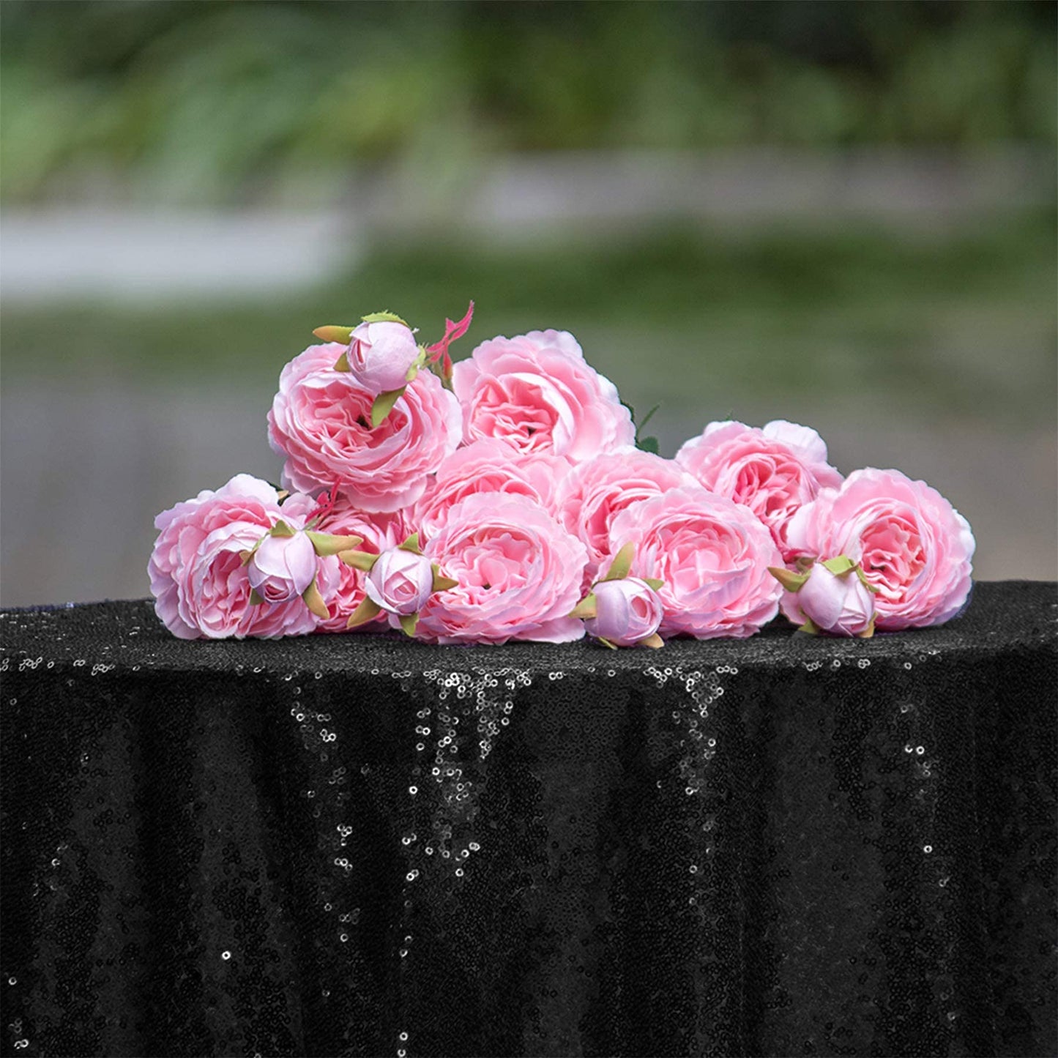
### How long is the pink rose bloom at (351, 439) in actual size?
96 millimetres.

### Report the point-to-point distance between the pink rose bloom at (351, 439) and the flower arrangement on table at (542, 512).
112 millimetres.

